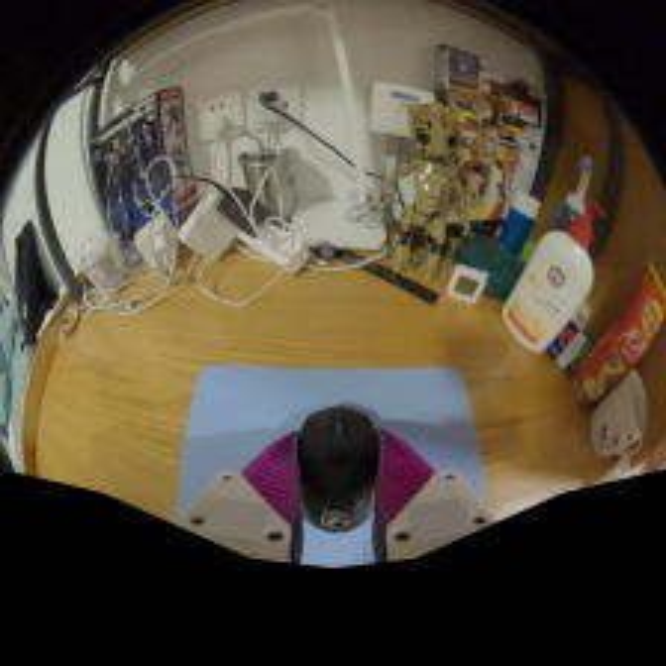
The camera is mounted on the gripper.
Depth to pixel (292, 260), please.
A: 0.18m
B: 0.31m
B
Could you estimate how far pixel (396, 316) is from the camera?
A: 0.20m
B: 0.29m
B
distance from camera to pixel (227, 319)?
A: 0.28m
B: 0.13m
A
Which is the closer of the two, pixel (150, 185) or pixel (129, 251)?
A: pixel (150, 185)
B: pixel (129, 251)
A
How far is it from pixel (325, 343) over to pixel (129, 251)?
A: 0.25m
B: 0.41m
C: 0.68m
B
